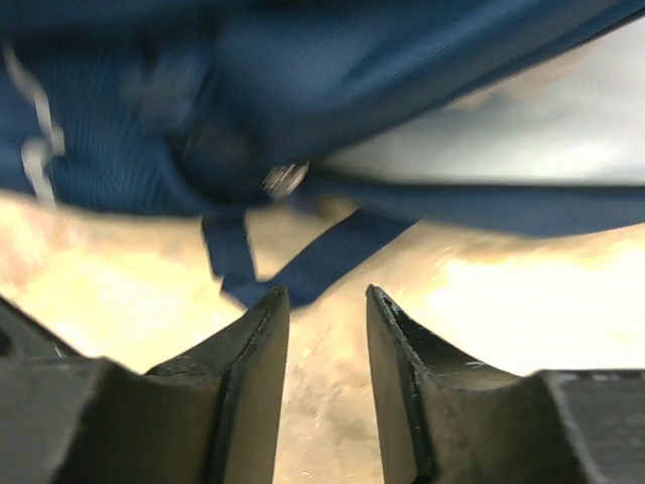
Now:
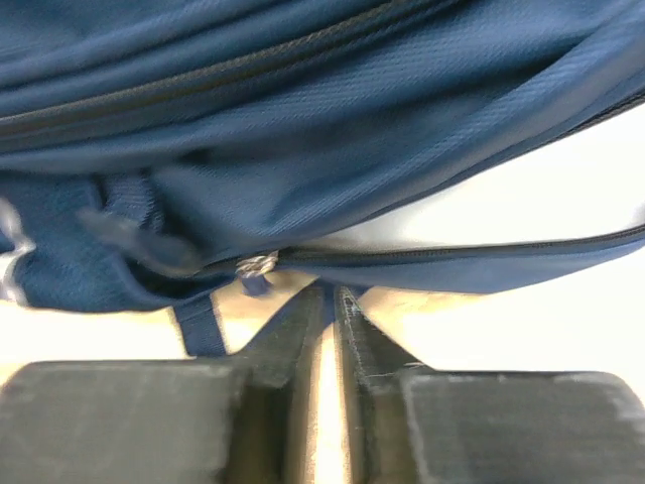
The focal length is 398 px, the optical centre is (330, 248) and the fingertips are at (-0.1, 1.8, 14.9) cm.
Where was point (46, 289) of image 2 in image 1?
[80, 185]
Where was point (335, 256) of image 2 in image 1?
[374, 184]
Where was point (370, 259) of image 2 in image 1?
[415, 189]
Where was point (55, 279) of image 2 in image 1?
[90, 173]
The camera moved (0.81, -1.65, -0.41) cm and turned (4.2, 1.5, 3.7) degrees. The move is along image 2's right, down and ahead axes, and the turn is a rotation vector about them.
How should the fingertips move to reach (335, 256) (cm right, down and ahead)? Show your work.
In image 1: (374, 184)
Lens distortion: small
Without the rotation = (374, 184) rotated by (-4.2, -1.5, -3.7) degrees = (360, 211)
Shift in y = 211 - 256 = -45 px
Pixels from centre = 211 - 248 = -37 px
Depth = (focal length * move down - pixels from centre * move ahead) / shift = (398 * (-1.65) - (-37) * (-0.41)) / (-45) = (-656.7 - 15.17) / (-45) = -671.87 / (-45) = 14.9 cm
Right of the camera = (x - centre x) * depth / focal length = (335 - 330) * 14.9 / 398 = 0.2 cm
Down from the camera = (y - centre y) * depth / focal length = (256 - 248) * 14.9 / 398 = 0.3 cm
From the fingertips = (right, down, depth) - fingertips = (0.2, 0.3, 14.9) - (-0.1, 1.8, 14.9) = (0.3, -1.5, 0.0) cm
If I closed now, would that point be between the fingertips? maybe
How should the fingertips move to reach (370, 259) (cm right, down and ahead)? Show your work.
In image 1: (415, 189)
Lens distortion: small
Without the rotation = (415, 189) rotated by (-4.2, -1.5, -3.7) degrees = (401, 214)
Shift in y = 214 - 259 = -45 px
Pixels from centre = 214 - 248 = -34 px
Depth = (focal length * move down - pixels from centre * move ahead) / shift = (398 * (-1.65) - (-34) * (-0.41)) / (-45) = (-656.7 - 13.94) / (-45) = -670.64 / (-45) = 14.9 cm
Right of the camera = (x - centre x) * depth / focal length = (370 - 330) * 14.9 / 398 = 1.5 cm
Down from the camera = (y - centre y) * depth / focal length = (259 - 248) * 14.9 / 398 = 0.4 cm
From the fingertips = (right, down, depth) - fingertips = (1.5, 0.4, 14.9) - (-0.1, 1.8, 14.9) = (1.6, -1.4, 0.0) cm
If I closed now, would that point be between the fingertips? maybe
